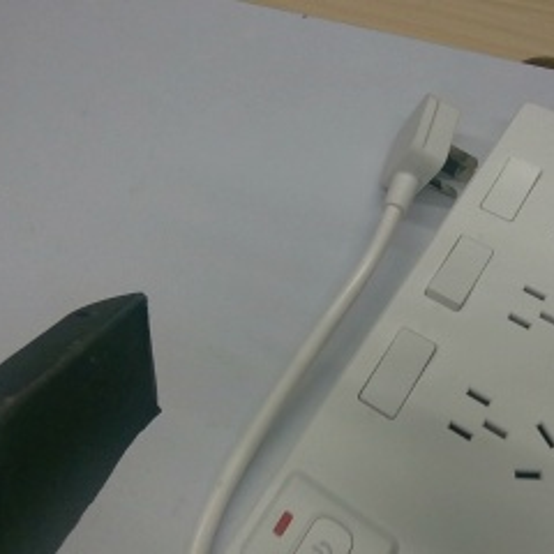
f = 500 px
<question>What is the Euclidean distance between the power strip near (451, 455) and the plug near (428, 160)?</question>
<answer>11.3 centimeters</answer>
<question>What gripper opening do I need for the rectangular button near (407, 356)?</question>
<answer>1.4 centimeters</answer>
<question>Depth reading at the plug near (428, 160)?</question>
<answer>20.2 centimeters</answer>
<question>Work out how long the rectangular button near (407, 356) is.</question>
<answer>2.8 centimeters</answer>
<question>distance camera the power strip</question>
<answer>15.5 centimeters</answer>
